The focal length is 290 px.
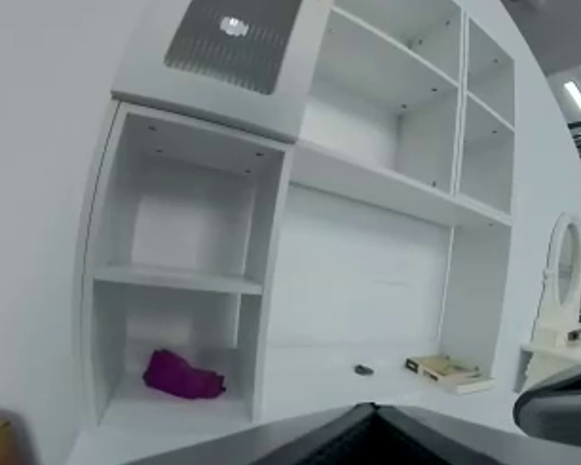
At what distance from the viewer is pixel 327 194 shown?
30.64 inches

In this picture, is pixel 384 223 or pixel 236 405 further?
pixel 384 223

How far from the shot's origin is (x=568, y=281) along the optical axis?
1444mm

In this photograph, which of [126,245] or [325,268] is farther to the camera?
[325,268]

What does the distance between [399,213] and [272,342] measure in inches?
21.22

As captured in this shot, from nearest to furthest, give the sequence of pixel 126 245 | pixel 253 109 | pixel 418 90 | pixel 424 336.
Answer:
pixel 253 109 → pixel 126 245 → pixel 418 90 → pixel 424 336

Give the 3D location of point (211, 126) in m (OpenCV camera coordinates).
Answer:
(-0.126, -0.164, 0.453)

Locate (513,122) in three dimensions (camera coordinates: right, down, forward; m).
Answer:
(0.700, -0.394, 0.734)

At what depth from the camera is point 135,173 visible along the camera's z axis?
1.838ft

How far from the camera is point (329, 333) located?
2.502ft

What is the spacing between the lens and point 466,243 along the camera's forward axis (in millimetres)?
854

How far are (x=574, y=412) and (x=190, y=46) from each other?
60.1 centimetres

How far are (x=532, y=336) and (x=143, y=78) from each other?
6.193ft

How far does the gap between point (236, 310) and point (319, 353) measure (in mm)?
253

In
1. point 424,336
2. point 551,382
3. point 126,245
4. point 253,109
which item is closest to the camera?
point 551,382

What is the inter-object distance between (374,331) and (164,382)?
1.908ft

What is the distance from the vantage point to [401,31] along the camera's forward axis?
858mm

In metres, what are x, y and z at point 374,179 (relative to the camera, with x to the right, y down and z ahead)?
(0.175, -0.117, 0.593)

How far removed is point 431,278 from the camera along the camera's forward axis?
2.916 feet

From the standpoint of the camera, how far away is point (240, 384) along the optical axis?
58.0 cm

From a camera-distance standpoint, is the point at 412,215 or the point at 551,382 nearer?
the point at 551,382

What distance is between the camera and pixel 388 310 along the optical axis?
82.5cm

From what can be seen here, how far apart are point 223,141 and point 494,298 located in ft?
2.745
